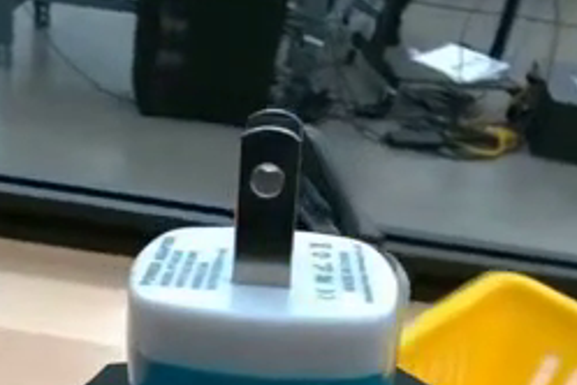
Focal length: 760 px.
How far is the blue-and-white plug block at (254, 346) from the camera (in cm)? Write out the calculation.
Actual size ≈ 2.9 cm
Endpoints: (130, 327), (393, 368)
Size in pixels = √((393 − 130)² + (368 − 327)²) = 266 px
Distance from the camera = focal length × actual size / size in pixels = 760 × 2.9 / 266 = 8.3 cm
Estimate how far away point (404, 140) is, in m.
2.648
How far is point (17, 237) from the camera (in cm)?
28.5
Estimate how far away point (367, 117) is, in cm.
275.9
